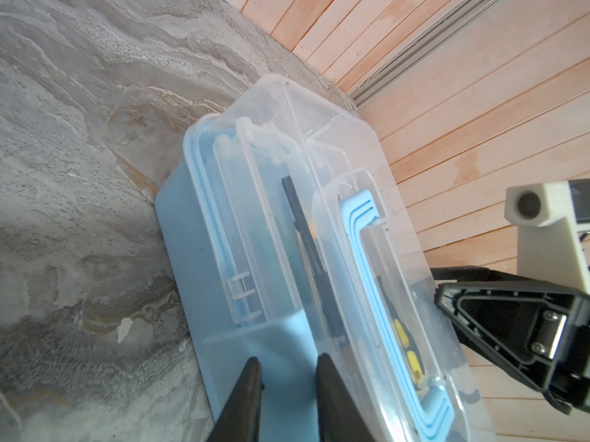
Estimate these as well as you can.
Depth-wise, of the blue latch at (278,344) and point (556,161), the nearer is the blue latch at (278,344).
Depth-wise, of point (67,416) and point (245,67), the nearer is point (67,416).
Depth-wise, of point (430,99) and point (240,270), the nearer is point (240,270).
